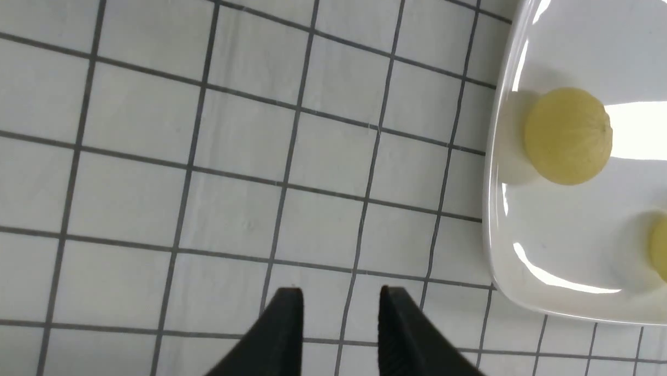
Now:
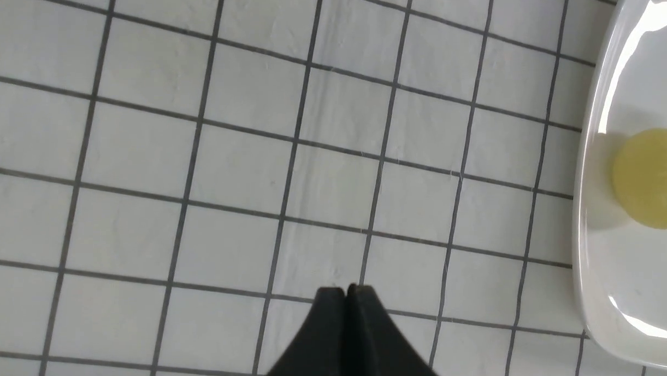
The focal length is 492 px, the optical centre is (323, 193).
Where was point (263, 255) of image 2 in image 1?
[168, 207]
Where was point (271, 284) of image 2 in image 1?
[178, 238]
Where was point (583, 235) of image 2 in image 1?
[494, 190]
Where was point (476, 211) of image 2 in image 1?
[393, 165]
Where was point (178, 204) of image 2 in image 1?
[69, 150]
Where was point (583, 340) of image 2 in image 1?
[491, 291]
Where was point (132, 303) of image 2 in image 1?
[19, 258]
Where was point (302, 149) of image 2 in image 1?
[211, 94]
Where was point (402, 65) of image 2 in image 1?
[320, 10]
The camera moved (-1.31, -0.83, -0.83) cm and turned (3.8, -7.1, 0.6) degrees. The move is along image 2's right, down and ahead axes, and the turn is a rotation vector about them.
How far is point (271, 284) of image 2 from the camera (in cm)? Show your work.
Same point in image 1: (178, 238)
Lens distortion: small
Corrected for the turn = (178, 238) rotated by (-3.8, 7.1, -0.6) degrees = (242, 271)
Disparity in x = 242 − 271 = -29 px
Pixels from centre = 242 − 323 = -81 px
Depth = (focal length × move right − pixels from centre × move ahead) / disparity = (492 × (-1.31) − (-81) × (-0.83)) / (-29) = (-644.52 − 67.23) / (-29) = -711.75 / (-29) = 24.5 cm
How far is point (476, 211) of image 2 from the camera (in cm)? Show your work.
Same point in image 1: (393, 165)
Lens distortion: small
Corrected for the turn = (393, 165) rotated by (-3.8, 7.1, -0.6) degrees = (456, 196)
Disparity in x = 456 − 476 = -20 px
Pixels from centre = 456 − 323 = 133 px
Depth = (focal length × move right − pixels from centre × move ahead) / disparity = (492 × (-1.31) − 133 × (-0.83)) / (-20) = (-644.52 − (-110.39)) / (-20) = -534.13 / (-20) = 26.7 cm
